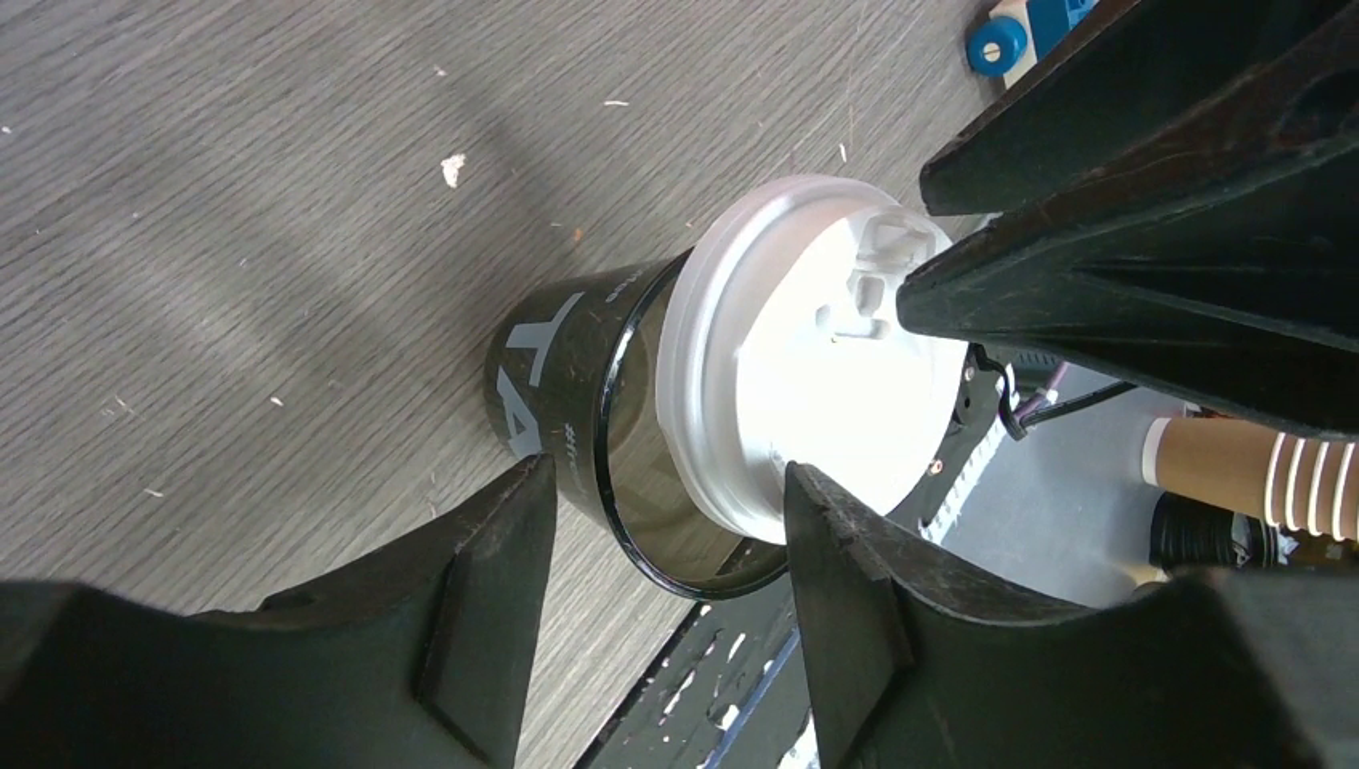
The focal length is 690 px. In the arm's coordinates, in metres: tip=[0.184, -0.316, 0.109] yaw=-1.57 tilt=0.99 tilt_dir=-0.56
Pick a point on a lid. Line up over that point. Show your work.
Lid: at (800, 380)
Where the gripper would land: (667, 471)
Gap right in the picture ≈ 0.020 m
Gap up in the picture ≈ 0.020 m
Picture right, in the arm's axes = (cos(yaw), sin(yaw)) = (cos(-1.57), sin(-1.57)) = (0.001, -1.000)
Picture up, in the arm's axes = (-sin(yaw), cos(yaw)) = (1.000, 0.001)
Move = gap right · picture right + gap up · picture up = 0.020 · (0.001, -1.000) + 0.020 · (1.000, 0.001) = (0.020, -0.020) m
Goal = tip + move = (0.184, -0.316) + (0.020, -0.020) = (0.204, -0.336) m
Length of the move = √(0.020² + (-0.020)²) = 0.028 m
Lined up before moving (within 0.02 m)? 0.028 ≥ 0.02, so no
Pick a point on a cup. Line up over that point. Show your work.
Cup: at (715, 364)
Where the gripper would land: (667, 471)
Gap right in the picture ≈ 0.001 m
Gap up in the picture ≈ 0.024 m
Picture right, in the arm's axes = (cos(yaw), sin(yaw)) = (cos(-1.57), sin(-1.57)) = (0.001, -1.000)
Picture up, in the arm's axes = (-sin(yaw), cos(yaw)) = (1.000, 0.001)
Move = gap right · picture right + gap up · picture up = 0.001 · (0.001, -1.000) + 0.024 · (1.000, 0.001) = (0.024, -0.001) m
Goal = tip + move = (0.184, -0.316) + (0.024, -0.001) = (0.208, -0.317) m
Length of the move = √(0.024² + (-0.001)²) = 0.024 m
Lined up before moving (within 0.02 m)? 0.024 ≥ 0.02, so no
